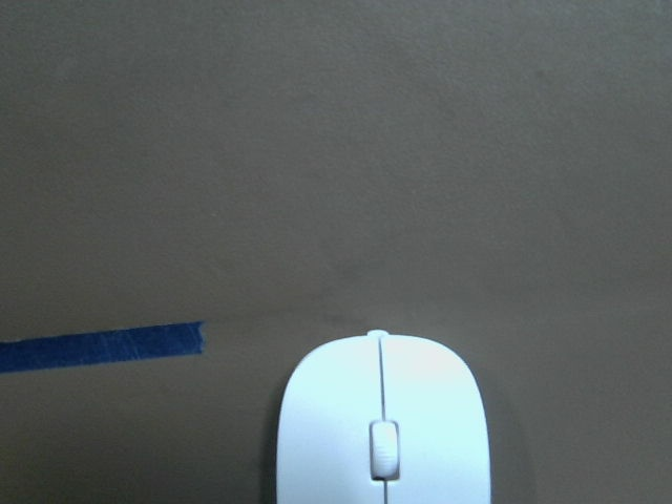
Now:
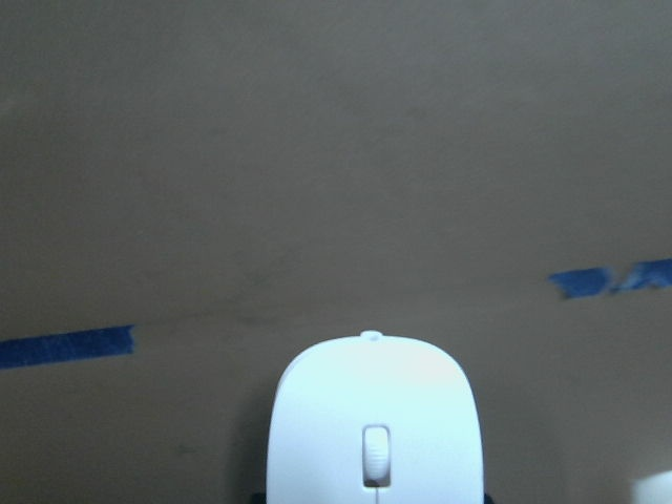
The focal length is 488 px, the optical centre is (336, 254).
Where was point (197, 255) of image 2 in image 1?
[279, 242]
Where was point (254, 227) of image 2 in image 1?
[345, 210]
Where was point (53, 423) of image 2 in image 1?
[110, 430]
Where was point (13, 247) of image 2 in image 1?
[70, 229]
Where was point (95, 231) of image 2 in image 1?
[163, 213]
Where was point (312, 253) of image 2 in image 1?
[411, 242]
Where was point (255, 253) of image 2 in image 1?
[345, 241]
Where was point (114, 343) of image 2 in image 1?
[182, 342]
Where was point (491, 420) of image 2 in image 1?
[610, 441]
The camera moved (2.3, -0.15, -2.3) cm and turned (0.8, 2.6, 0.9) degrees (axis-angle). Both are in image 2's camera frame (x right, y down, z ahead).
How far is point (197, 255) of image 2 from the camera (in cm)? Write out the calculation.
Same point in image 1: (279, 242)
Lens distortion: small
Without the rotation = (279, 242) rotated by (-0.8, -2.6, -0.9) degrees = (256, 250)
Disparity in x = 256 - 197 = 59 px
Pixels from centre = 256 - 336 = -80 px
Depth = (focal length * move right - pixels from centre * move ahead) / disparity = (488 * 2.3 - (-80) * (-2.3)) / 59 = (1122.4 - 184) / 59 = 938.4 / 59 = 15.9 cm
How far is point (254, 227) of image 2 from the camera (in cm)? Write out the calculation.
Same point in image 1: (345, 210)
Lens distortion: small
Without the rotation = (345, 210) rotated by (-0.8, -2.6, -0.9) degrees = (322, 217)
Disparity in x = 322 - 254 = 68 px
Pixels from centre = 322 - 336 = -14 px
Depth = (focal length * move right - pixels from centre * move ahead) / disparity = (488 * 2.3 - (-14) * (-2.3)) / 68 = (1122.4 - 32.2) / 68 = 1090.2 / 68 = 16.0 cm
